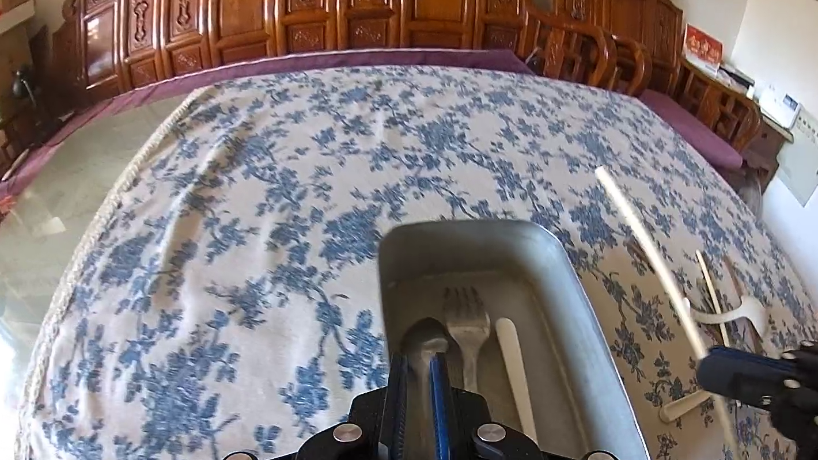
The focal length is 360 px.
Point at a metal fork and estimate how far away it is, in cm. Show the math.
Location: (463, 309)
Opposite edges: (456, 342), (490, 332)
Size in the image = sqrt((490 - 456)^2 + (342 - 332)^2) = 35 px
True size: about 2.2 cm
Distance from the camera = focal length * true size / size in the image = 360 * 2.2 / 35 = 22.6 cm
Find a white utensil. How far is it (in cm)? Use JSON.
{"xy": [507, 337], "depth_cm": 22.4}
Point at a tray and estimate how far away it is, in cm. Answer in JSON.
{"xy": [517, 265], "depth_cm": 26.0}
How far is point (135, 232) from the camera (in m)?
0.275
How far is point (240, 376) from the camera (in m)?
0.203
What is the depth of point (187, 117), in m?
0.436
